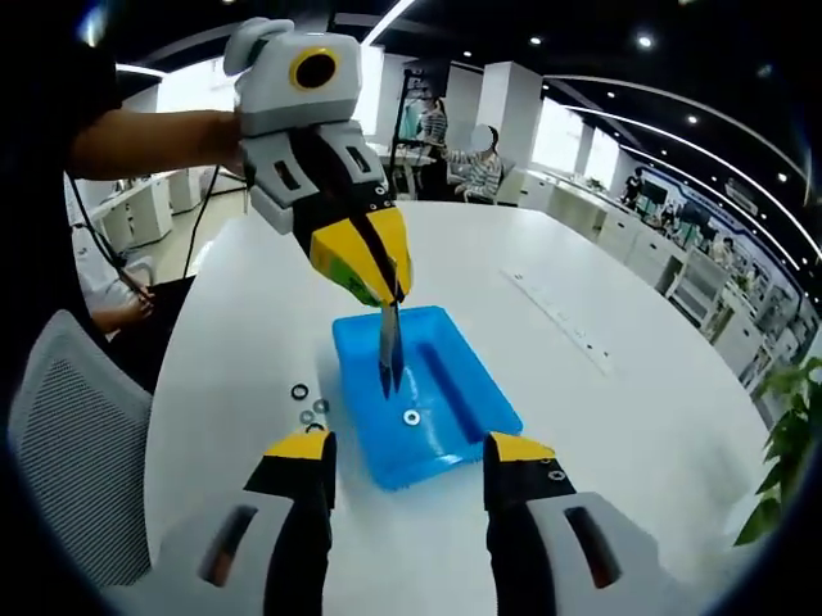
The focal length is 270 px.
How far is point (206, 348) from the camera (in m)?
0.265
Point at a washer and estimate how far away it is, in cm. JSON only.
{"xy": [412, 417], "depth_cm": 24.5}
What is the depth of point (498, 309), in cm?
40.7
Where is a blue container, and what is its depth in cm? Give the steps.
Pixel: (460, 404)
Edges: (349, 411), (481, 363)
Size in pixels = sqrt((481 - 349)^2 + (411 - 363)^2) = 140 px
True size: about 13.3 cm
Distance from the camera = focal length * true size / size in pixels = 270 * 13.3 / 140 = 25.6 cm
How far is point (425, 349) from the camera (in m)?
0.314
